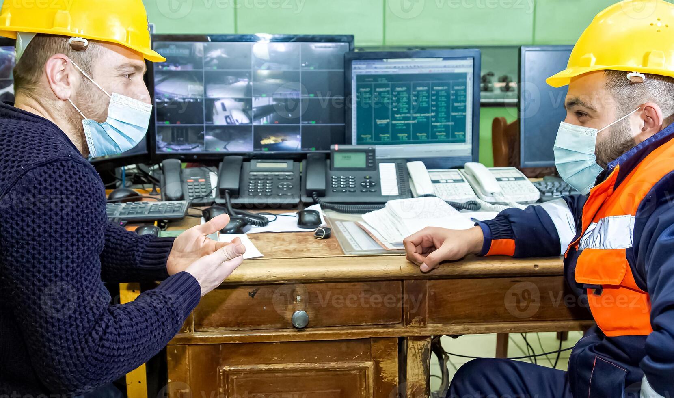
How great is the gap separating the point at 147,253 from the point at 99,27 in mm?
419

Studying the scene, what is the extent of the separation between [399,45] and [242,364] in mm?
2641

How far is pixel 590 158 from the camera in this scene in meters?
1.09

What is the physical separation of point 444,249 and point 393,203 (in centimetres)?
32

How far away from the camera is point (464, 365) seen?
1.17 m

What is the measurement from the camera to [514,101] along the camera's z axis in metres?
3.62

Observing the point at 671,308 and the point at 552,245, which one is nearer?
the point at 671,308

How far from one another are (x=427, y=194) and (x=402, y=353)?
0.52m

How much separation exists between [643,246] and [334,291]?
1.79 ft

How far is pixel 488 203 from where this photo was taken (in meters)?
1.48

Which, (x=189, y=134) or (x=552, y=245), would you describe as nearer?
(x=552, y=245)

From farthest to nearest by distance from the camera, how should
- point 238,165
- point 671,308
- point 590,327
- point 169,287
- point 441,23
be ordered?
point 441,23, point 238,165, point 590,327, point 169,287, point 671,308

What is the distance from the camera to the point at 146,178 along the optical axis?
191cm

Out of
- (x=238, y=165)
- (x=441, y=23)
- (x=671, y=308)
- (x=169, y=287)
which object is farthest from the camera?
(x=441, y=23)

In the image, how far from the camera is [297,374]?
43.5 inches

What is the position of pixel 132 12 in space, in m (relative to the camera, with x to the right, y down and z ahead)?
(-0.36, -0.33, 0.94)

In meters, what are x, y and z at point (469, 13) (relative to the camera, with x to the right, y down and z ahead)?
(0.83, -1.15, 3.33)

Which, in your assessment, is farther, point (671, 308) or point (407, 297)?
point (407, 297)

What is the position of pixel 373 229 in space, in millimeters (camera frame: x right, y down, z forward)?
(85, 71, 1241)

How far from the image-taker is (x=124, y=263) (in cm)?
103

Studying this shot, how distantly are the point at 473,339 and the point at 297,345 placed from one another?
5.27 feet

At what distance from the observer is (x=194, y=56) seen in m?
1.64

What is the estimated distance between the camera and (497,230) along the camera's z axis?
3.66 feet
